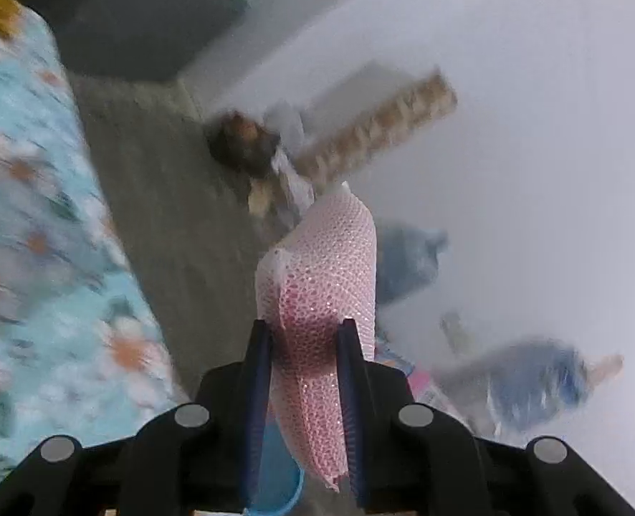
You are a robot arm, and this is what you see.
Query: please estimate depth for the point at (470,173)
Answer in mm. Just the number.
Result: 1690
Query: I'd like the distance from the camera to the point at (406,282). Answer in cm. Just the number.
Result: 169.3
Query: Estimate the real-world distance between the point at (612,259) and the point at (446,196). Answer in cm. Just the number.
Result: 76.6
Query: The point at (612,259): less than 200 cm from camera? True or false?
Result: True.
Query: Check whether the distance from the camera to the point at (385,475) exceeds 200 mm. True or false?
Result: False.
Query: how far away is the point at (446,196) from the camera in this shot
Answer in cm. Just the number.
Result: 174.5
